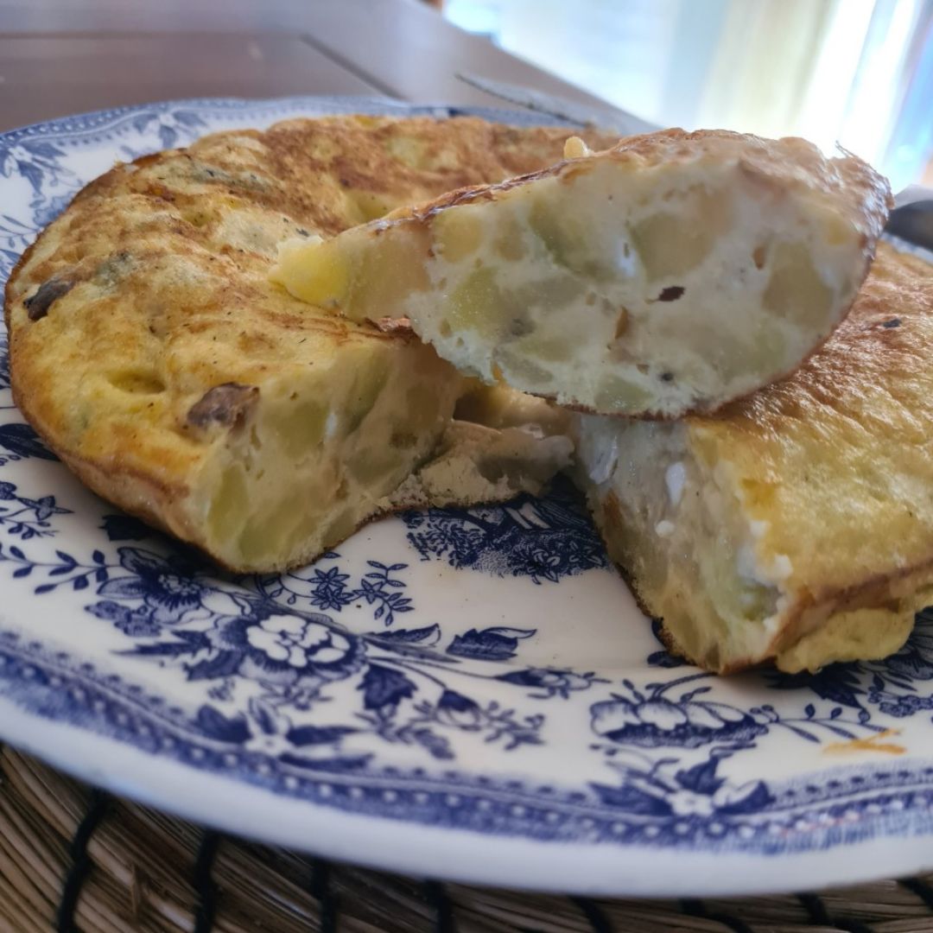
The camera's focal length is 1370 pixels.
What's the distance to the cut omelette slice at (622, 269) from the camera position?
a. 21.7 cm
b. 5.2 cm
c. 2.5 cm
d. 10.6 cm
a
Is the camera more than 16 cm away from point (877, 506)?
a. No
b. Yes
b
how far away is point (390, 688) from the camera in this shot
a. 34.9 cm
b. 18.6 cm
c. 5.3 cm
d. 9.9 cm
b
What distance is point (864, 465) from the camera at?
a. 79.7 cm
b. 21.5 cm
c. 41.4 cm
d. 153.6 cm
b
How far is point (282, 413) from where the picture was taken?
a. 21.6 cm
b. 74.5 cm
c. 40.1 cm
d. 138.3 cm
a
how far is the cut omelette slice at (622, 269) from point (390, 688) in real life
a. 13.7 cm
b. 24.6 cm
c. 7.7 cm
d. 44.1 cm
c
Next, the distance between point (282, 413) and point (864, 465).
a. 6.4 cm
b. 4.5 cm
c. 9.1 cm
c
